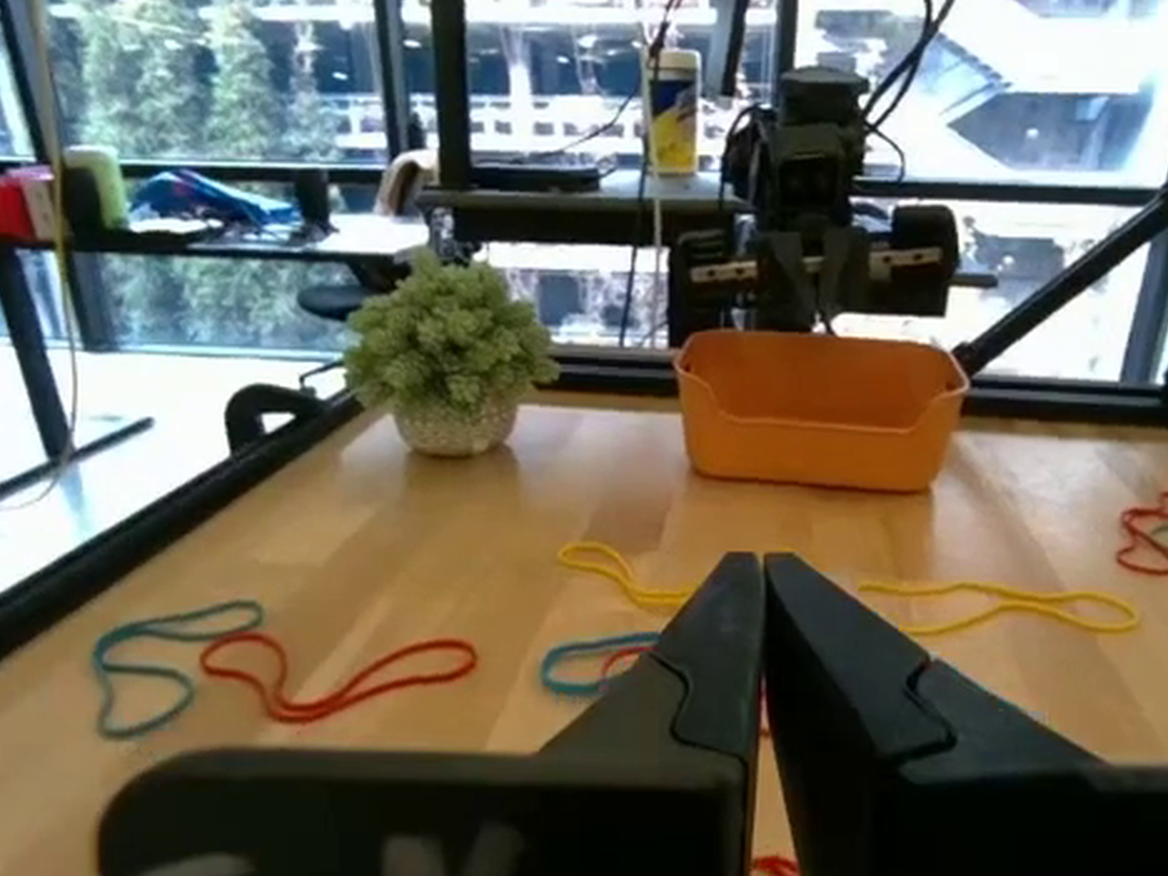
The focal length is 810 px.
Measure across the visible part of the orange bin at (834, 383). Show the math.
Real size ≈ 18.6 cm
Edge pixels: (681, 399), (958, 421)
Apparent size = sqrt((958 - 681)^2 + (421 - 399)^2) = 278 px
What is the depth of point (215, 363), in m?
3.690
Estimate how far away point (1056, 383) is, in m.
0.755
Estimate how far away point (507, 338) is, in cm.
56.1
